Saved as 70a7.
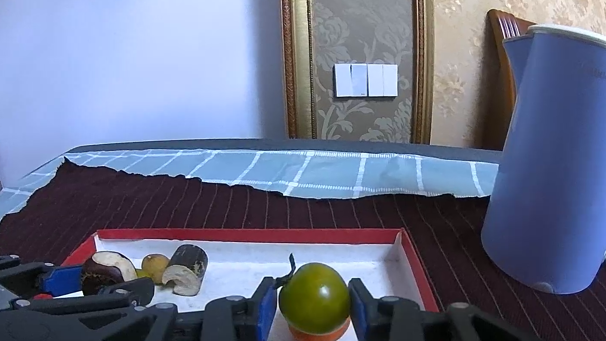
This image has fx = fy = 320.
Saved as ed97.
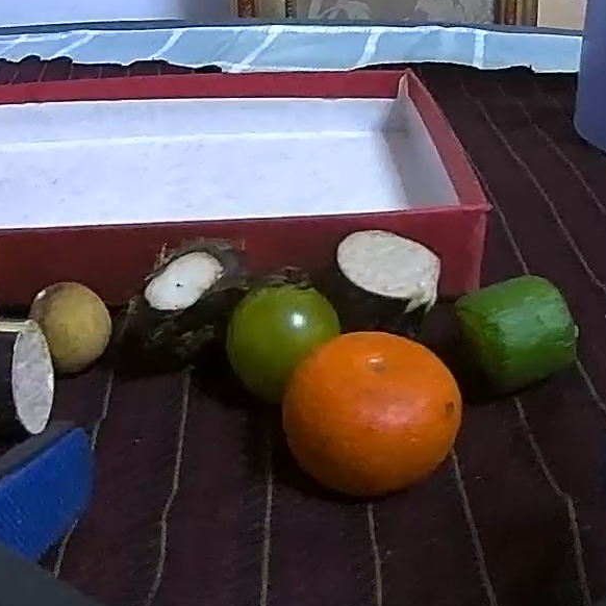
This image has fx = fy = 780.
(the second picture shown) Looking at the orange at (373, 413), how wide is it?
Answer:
Just about 4.3 centimetres.
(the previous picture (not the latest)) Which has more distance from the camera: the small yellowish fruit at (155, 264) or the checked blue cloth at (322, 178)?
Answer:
The checked blue cloth is the farther one.
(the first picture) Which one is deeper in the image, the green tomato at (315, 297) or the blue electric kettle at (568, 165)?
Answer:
The farther one is the blue electric kettle.
